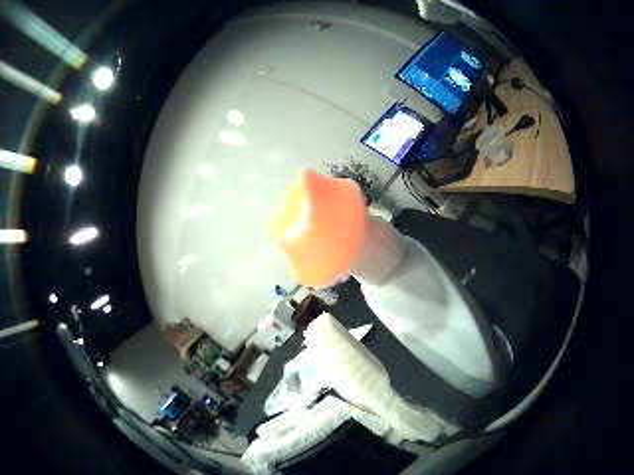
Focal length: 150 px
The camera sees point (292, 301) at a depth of 84.3 cm.
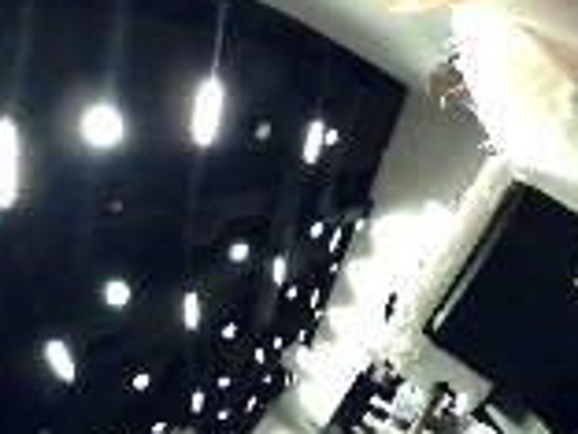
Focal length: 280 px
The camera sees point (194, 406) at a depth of 497.7 cm.
